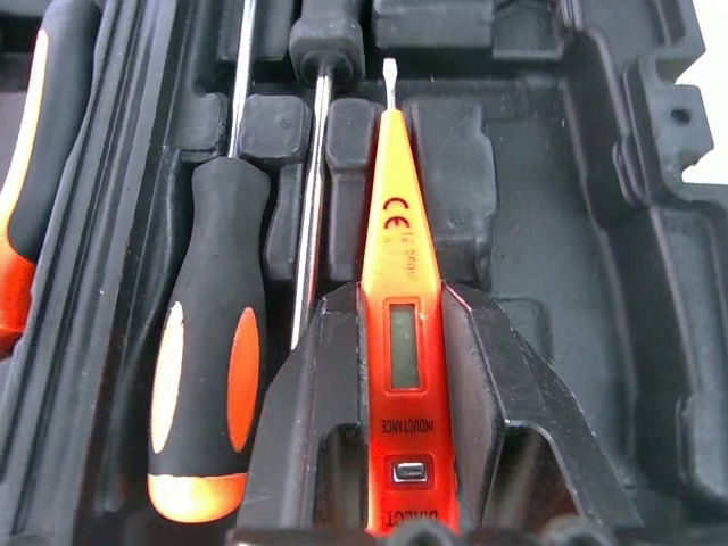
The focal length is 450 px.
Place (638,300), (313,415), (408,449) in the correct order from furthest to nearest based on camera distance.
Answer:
(638,300)
(408,449)
(313,415)

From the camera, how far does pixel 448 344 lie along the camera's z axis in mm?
86

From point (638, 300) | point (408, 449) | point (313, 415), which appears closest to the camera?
point (313, 415)

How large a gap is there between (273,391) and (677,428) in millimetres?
86

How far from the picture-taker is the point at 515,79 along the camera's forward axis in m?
0.13

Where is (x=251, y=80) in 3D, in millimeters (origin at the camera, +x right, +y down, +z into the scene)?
(-33, -59, 133)

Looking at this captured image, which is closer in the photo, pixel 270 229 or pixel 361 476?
pixel 361 476

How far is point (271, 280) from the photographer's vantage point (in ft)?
0.36

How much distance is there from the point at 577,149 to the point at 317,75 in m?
0.08

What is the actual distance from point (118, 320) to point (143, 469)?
0.108ft

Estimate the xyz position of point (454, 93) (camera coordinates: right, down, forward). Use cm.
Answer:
(2.7, -5.5, 13.5)

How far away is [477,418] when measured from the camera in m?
0.07

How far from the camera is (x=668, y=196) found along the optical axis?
0.10 meters

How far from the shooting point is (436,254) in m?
0.10

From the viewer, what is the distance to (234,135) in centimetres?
11.7

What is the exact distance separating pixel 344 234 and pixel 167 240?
43 millimetres

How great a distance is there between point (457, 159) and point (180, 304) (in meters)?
0.07

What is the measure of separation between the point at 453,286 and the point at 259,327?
1.76 inches

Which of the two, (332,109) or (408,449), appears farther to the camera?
(332,109)

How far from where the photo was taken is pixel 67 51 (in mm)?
120

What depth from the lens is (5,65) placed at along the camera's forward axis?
0.424 ft

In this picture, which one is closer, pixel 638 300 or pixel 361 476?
pixel 361 476

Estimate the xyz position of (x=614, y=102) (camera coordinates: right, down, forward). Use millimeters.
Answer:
(65, -45, 115)
